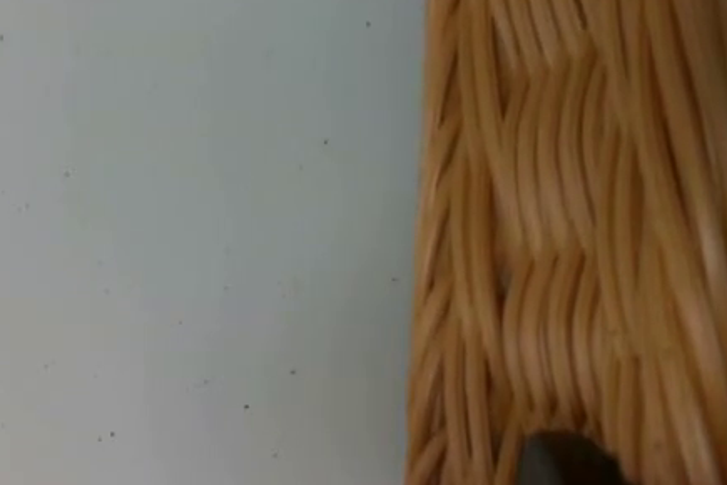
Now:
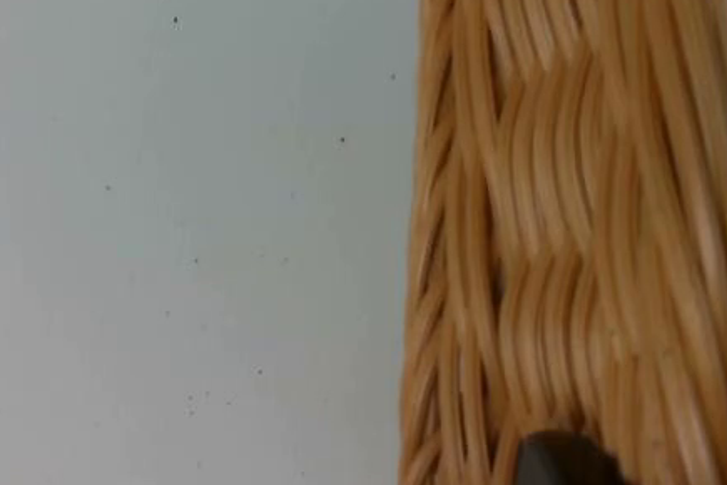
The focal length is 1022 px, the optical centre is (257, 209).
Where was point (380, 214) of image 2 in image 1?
[214, 12]
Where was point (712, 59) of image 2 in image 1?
moved
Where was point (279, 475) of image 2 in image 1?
[82, 287]
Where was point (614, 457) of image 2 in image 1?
on the gripper
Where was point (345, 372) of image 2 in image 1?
[163, 181]
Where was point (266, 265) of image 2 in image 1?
[82, 52]
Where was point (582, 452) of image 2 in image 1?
on the gripper
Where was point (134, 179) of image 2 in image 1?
out of view
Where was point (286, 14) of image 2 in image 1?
out of view
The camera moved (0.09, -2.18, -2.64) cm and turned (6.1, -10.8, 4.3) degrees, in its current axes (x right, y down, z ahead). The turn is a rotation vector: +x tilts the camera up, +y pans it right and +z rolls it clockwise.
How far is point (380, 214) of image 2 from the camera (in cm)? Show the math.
Match in image 1: (214, 12)
Lens distortion: small
Without the rotation = (214, 12) rotated by (-6.1, 10.8, -4.3) degrees = (396, 119)
Parallax in y = 119 − 214 = -95 px
Pixels from centre = 119 − 209 = -90 px
Depth = (focal length × move down − pixels from centre × move ahead) ÷ parallax = (1022 × (-2.18) − (-90) × (-2.64)) ÷ (-95) = (-2227.96 − 237.6) ÷ (-95) = -2465.56 ÷ (-95) = 26.0 cm
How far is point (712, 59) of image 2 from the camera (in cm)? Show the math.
Match in image 1: it moved, so can't triangulate
Estimated depth ≈ 9.7 cm
